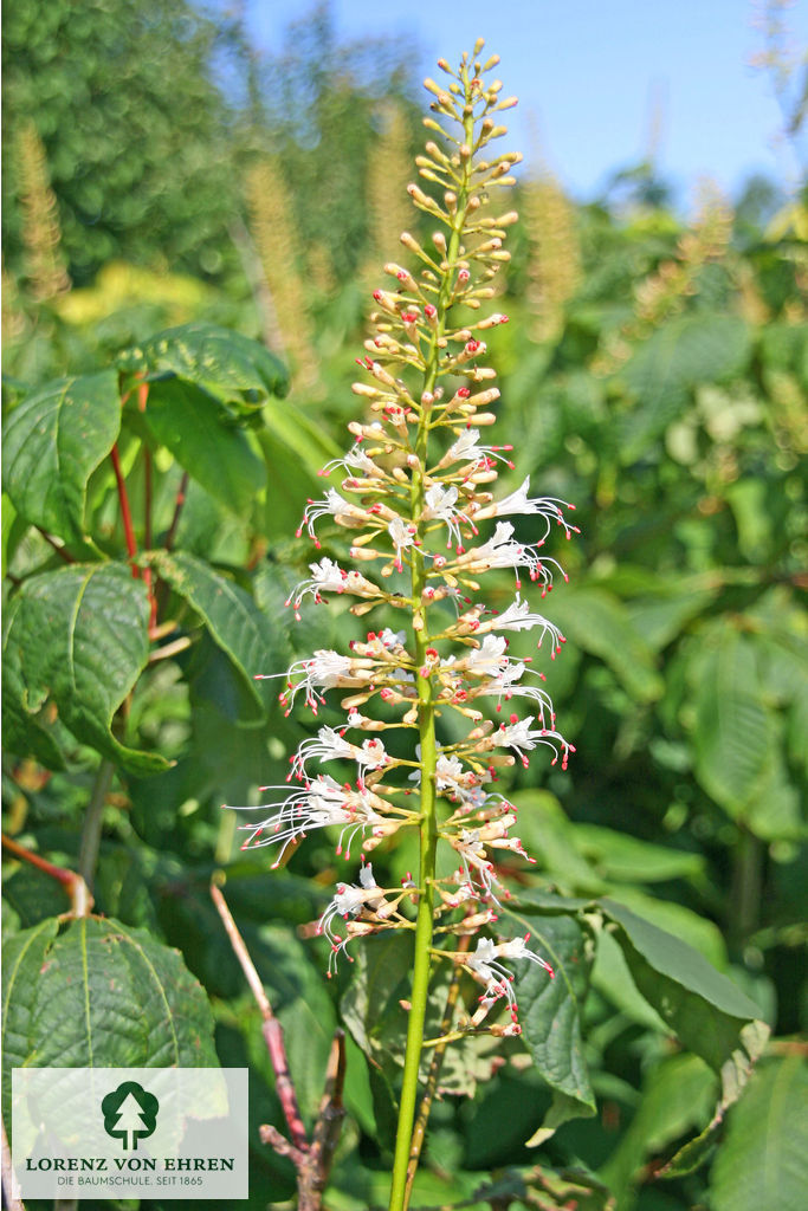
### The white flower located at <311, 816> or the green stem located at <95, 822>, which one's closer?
The white flower

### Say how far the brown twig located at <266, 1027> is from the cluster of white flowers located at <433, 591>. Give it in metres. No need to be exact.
0.15 metres

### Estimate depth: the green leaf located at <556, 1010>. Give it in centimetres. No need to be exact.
47 centimetres

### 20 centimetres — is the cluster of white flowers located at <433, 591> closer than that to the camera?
No

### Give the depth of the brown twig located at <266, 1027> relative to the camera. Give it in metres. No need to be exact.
0.48 metres

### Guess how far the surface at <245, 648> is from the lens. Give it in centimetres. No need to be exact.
50 centimetres

